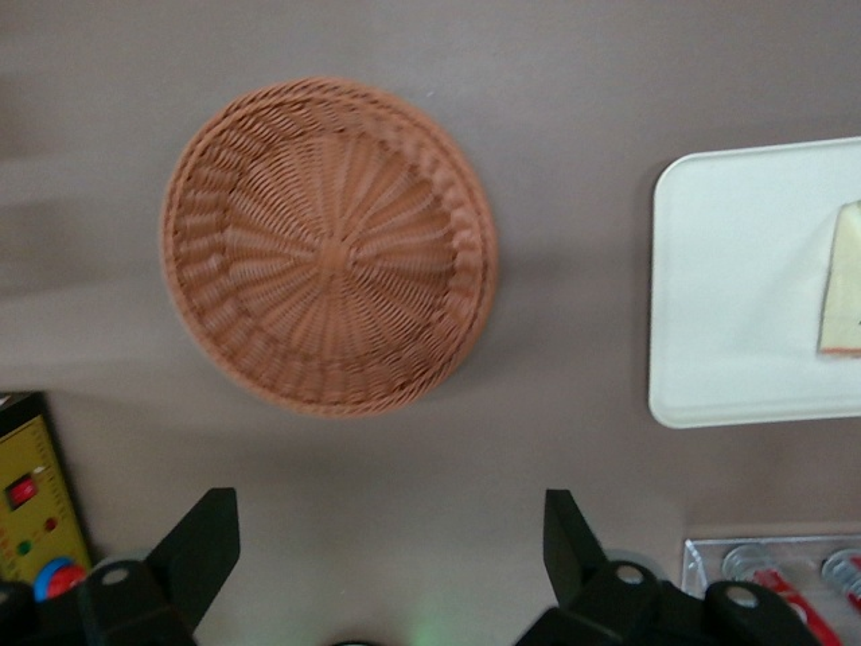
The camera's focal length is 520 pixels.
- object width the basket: 28.9 cm.
